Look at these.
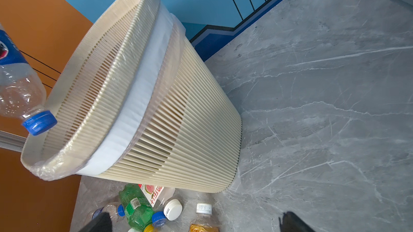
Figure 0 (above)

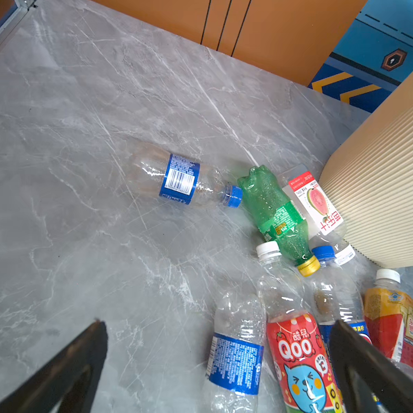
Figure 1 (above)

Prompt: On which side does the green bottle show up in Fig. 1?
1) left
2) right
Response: 2

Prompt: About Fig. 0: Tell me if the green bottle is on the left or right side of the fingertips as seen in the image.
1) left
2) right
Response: 1

